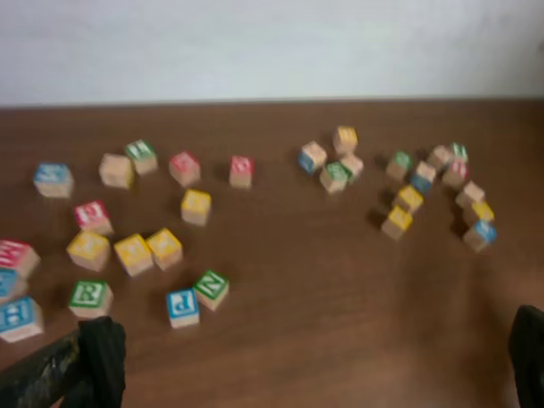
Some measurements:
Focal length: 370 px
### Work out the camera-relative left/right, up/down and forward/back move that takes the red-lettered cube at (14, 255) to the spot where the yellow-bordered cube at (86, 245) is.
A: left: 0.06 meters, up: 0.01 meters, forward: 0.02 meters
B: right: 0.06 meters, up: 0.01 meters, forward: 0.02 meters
B: right: 0.06 meters, up: 0.01 meters, forward: 0.02 meters

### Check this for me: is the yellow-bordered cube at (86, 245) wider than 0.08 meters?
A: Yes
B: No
B: No

